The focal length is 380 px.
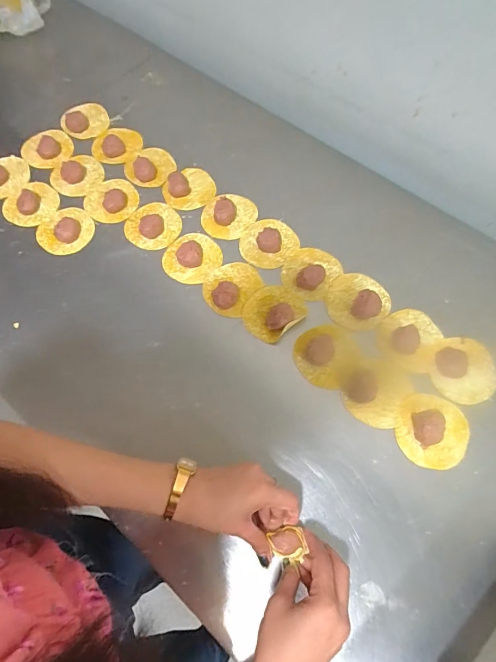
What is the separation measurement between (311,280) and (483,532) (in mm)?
343

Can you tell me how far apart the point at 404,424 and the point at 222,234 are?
0.357m

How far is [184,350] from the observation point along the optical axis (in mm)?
498

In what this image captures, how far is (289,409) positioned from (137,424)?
0.187m

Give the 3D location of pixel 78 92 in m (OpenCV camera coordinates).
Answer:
(-0.337, -0.475, 0.758)

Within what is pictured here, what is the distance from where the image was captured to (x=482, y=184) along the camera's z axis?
569 millimetres

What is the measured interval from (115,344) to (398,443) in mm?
373

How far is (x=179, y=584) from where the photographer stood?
39.4cm

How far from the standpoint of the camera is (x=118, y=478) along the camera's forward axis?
33.6 centimetres

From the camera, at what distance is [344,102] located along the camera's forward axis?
0.595 metres

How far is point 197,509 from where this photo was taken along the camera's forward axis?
0.349 meters

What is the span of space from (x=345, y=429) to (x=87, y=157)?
58.0 centimetres

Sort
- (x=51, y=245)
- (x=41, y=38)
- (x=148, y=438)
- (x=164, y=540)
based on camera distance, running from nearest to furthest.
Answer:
(x=164, y=540), (x=148, y=438), (x=51, y=245), (x=41, y=38)

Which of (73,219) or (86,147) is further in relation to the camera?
(86,147)

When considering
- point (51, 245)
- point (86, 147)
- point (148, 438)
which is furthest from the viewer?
point (86, 147)

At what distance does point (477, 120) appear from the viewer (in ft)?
1.679

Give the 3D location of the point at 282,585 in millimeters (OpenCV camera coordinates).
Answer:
(32, 233, 350)

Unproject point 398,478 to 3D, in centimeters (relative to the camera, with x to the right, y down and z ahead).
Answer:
(16.9, 16.6, 42.8)

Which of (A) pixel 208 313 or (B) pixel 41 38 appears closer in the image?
(A) pixel 208 313

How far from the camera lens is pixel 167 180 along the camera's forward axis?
1.925 feet

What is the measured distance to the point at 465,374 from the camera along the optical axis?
461 mm

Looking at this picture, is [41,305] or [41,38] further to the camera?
[41,38]

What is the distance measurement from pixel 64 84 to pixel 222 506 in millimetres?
832
